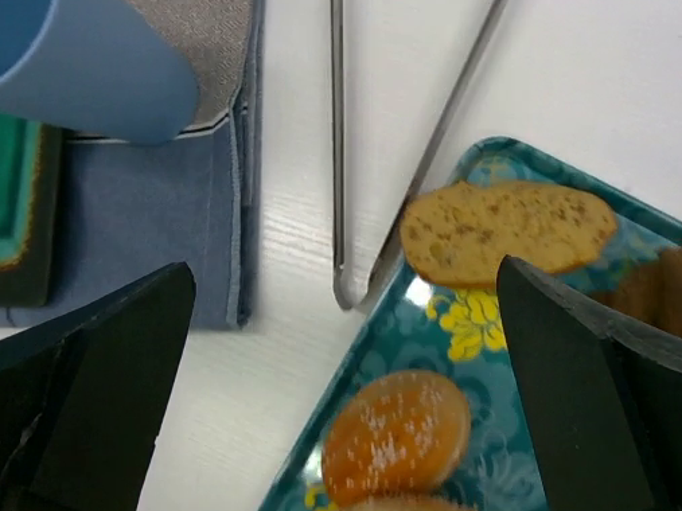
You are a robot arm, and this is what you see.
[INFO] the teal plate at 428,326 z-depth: 28.9cm
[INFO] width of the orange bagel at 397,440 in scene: 6.8cm
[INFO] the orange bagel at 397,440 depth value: 23.0cm
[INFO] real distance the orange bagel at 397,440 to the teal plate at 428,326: 7.2cm
